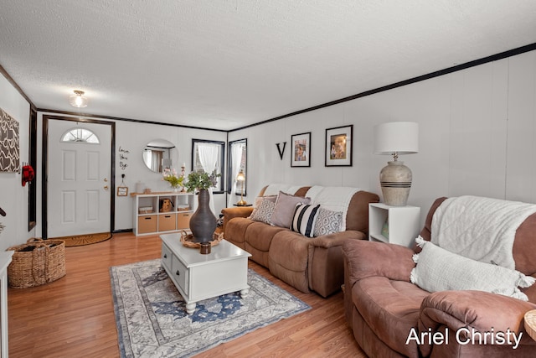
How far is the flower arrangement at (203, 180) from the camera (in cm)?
270.5
